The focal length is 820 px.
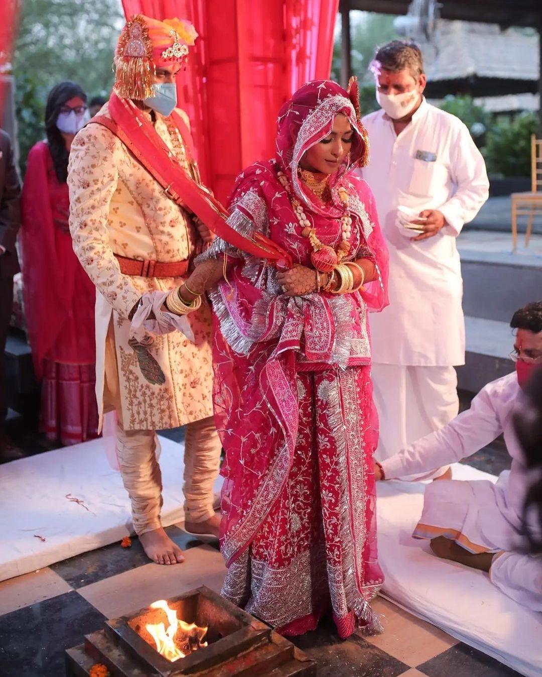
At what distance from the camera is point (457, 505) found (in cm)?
289

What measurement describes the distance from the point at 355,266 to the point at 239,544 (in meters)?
0.93

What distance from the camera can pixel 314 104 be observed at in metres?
2.35

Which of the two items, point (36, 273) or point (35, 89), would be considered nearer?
point (36, 273)

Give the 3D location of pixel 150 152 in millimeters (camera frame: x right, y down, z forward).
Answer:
(-398, -615, 2709)

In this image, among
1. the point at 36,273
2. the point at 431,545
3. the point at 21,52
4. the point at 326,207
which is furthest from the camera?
the point at 21,52

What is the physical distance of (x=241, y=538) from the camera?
2.53 m

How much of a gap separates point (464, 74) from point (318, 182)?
11.5 metres

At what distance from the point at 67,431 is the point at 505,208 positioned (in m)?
7.80

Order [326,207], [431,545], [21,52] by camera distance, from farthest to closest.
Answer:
[21,52]
[431,545]
[326,207]

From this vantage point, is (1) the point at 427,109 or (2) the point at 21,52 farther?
(2) the point at 21,52

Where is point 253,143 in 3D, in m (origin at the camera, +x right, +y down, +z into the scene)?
(-0.07, -0.78, 3.29)

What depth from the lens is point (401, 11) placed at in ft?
29.9

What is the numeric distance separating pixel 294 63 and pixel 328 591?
81.3 inches

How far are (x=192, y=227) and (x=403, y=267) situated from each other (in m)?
1.06

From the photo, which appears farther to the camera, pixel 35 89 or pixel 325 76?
pixel 35 89

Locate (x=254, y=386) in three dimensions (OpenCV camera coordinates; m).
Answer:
(-0.05, 0.15, 2.52)

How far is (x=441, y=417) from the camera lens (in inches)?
142

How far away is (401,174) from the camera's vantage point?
3521 mm

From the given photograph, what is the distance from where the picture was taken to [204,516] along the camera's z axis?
10.7 feet

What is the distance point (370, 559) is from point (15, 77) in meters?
8.79

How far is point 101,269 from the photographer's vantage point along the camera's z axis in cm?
270

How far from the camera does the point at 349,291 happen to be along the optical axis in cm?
250
